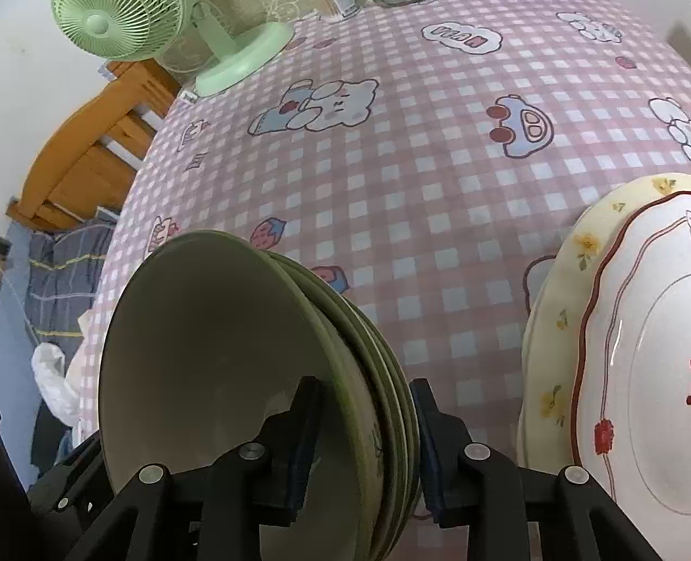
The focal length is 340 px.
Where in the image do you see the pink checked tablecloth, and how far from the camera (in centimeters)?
(420, 160), 20.8 centimeters

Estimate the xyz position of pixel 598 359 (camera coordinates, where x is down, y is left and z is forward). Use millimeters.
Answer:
(25, -85, 86)

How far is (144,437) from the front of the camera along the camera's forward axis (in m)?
0.115

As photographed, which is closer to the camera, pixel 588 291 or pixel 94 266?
pixel 588 291

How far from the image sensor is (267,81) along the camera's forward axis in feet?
1.123

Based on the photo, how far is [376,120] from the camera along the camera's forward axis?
240mm

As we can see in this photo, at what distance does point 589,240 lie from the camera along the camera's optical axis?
0.361 ft

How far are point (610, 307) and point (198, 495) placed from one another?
0.138 metres

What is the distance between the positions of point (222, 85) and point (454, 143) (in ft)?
1.151

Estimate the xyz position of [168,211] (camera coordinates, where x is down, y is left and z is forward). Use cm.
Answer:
(-7.4, 18.5, 31.0)

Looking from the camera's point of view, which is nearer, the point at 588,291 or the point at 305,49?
the point at 588,291

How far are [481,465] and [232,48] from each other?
54.4cm

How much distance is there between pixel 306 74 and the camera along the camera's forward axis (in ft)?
1.033

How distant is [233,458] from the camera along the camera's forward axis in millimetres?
70

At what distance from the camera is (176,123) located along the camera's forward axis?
1.329ft

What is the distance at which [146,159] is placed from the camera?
1.304 ft

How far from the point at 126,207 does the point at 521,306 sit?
0.449m
